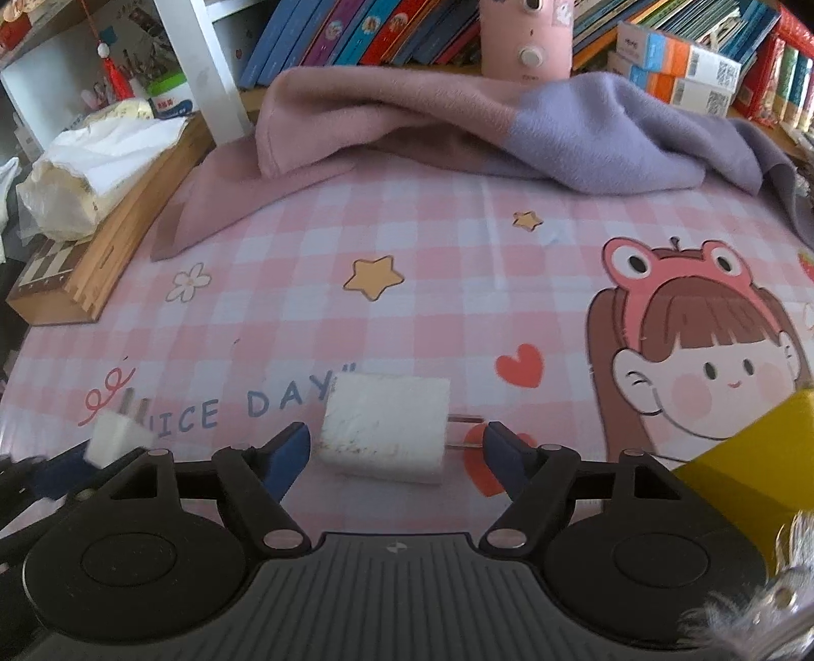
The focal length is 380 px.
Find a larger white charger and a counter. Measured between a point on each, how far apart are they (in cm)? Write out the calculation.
Larger white charger: at (386, 427), depth ~ 13.2 cm
Counter: at (407, 214), depth ~ 25.0 cm
Difference across the image ~ 11.7 cm
Depth difference = 25.0 - 13.2 = 11.8 cm
Straight-line distance = sqrt(difference across the image**2 + depth difference**2) = sqrt(11.7**2 + 11.8**2) = 16.6 cm
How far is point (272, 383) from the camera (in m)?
0.195
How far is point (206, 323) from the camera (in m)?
0.224
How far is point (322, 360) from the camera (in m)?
0.198
